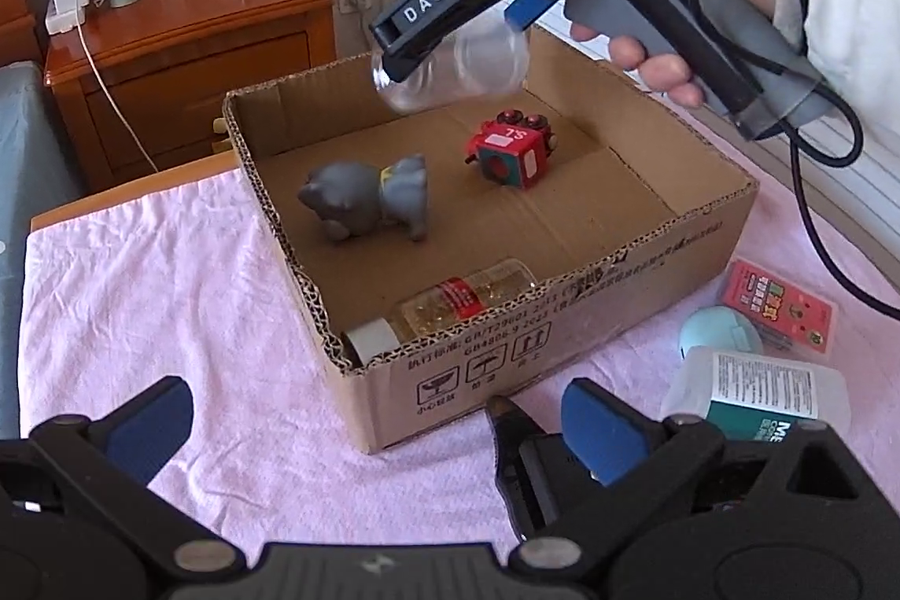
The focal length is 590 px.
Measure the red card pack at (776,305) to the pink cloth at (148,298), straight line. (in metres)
0.391 m
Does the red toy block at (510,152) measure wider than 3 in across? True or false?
False
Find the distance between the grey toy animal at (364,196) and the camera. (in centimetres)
32.5 cm
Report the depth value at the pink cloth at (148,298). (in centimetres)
34.6 cm
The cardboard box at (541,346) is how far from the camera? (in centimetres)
26.4 cm
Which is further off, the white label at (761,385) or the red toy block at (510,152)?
The red toy block
